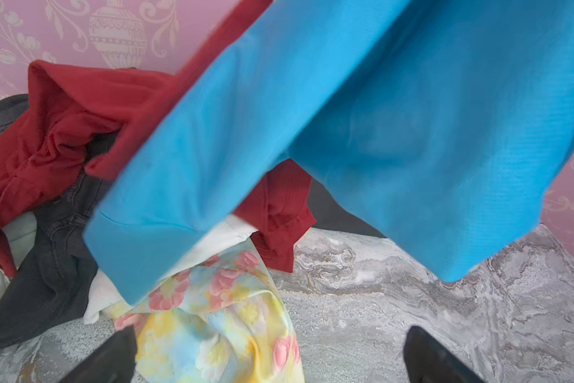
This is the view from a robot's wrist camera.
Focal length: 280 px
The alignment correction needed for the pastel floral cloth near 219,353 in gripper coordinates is 0.05 metres left and 0.20 metres down.
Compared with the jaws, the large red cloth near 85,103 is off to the left.
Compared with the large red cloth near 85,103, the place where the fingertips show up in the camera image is lower.
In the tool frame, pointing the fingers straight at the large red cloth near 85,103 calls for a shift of 0.18 metres left and 0.03 metres up.
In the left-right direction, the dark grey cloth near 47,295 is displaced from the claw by 0.22 metres left.
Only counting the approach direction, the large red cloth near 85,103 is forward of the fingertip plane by 0.21 metres.
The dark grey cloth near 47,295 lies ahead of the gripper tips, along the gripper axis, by 0.14 metres.
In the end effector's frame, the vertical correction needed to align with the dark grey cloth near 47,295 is 0.13 metres down.
